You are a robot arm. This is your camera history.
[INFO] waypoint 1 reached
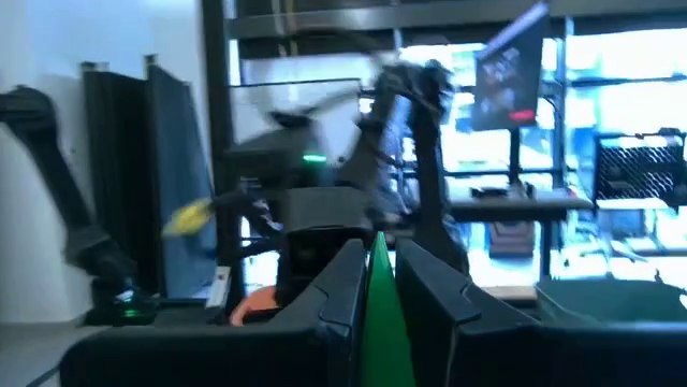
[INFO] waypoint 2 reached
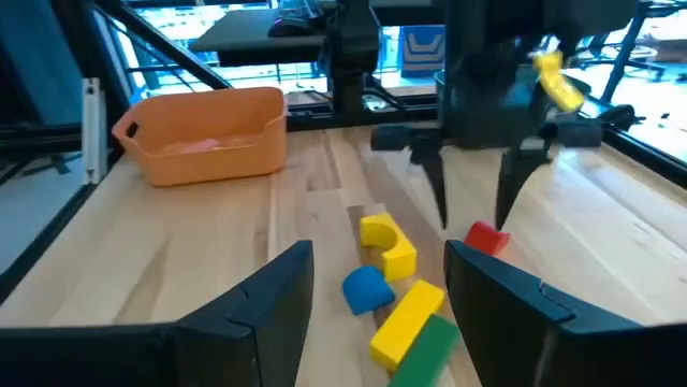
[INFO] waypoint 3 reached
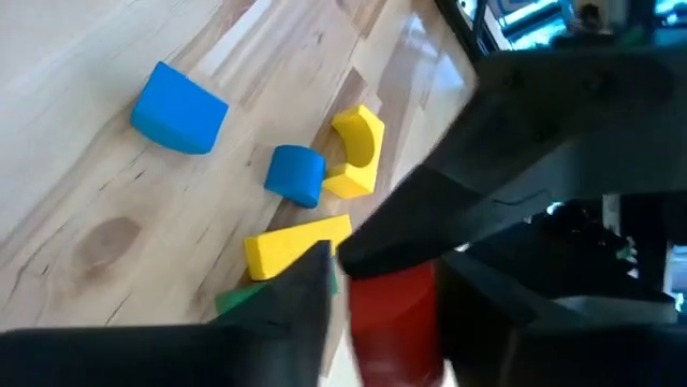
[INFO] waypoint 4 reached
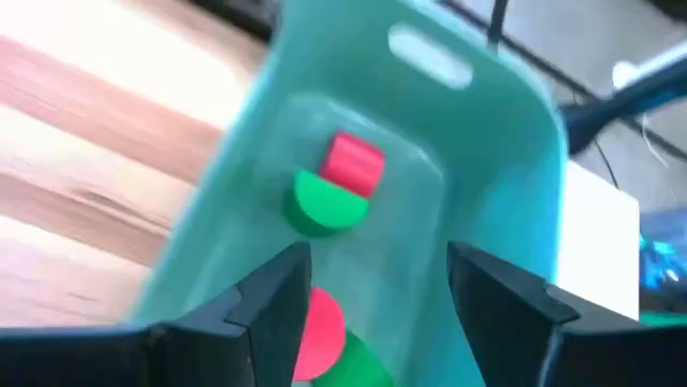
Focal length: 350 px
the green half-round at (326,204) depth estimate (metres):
0.18
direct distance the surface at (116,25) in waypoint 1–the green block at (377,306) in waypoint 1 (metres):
3.38
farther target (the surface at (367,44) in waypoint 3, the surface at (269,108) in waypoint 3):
surface at (367,44) in waypoint 3
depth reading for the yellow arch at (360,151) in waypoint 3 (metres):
0.26
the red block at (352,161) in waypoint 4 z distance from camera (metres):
0.19
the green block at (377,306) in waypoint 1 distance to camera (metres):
0.09
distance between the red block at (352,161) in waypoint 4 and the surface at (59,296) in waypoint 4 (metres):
0.15
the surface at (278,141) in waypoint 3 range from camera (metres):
0.23
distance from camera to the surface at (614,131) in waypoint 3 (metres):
0.07
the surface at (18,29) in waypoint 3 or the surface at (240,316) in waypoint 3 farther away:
surface at (18,29) in waypoint 3
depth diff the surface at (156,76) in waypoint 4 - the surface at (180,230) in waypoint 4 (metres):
0.06
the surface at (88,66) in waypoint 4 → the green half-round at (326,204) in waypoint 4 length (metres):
0.14
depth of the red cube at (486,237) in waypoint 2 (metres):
0.34
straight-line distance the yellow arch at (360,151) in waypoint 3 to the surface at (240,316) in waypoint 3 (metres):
0.21
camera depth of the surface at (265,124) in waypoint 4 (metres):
0.19
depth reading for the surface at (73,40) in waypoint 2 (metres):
0.46
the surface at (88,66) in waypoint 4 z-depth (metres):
0.18
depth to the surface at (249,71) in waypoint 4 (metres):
0.21
